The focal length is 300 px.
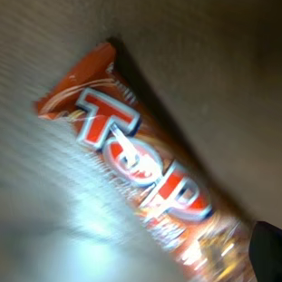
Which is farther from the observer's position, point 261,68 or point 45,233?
point 45,233

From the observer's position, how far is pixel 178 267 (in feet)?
0.640

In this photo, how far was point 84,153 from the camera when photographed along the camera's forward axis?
178mm

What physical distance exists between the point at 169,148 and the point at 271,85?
0.062 m

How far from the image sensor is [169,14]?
0.158 m

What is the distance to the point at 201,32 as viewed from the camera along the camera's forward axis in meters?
0.160

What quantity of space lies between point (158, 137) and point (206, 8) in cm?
7.0

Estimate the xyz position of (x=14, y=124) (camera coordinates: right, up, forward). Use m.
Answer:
(-0.079, 0.010, 0.174)

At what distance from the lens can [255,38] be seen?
6.31 inches

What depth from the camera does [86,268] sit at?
0.651 ft

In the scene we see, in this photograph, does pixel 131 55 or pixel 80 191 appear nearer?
pixel 131 55

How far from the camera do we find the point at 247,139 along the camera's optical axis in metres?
0.173

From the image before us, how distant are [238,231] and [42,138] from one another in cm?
12.9

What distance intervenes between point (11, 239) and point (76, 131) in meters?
0.102

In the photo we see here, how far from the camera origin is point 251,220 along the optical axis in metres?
0.185

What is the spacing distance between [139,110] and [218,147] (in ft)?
0.167

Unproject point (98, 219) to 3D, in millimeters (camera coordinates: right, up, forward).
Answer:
(-28, -51, 189)

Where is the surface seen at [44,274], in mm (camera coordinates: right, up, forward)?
(-69, -96, 201)

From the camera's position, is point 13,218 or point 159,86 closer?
point 159,86

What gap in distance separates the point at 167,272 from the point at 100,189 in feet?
0.236

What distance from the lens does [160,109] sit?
0.558 ft
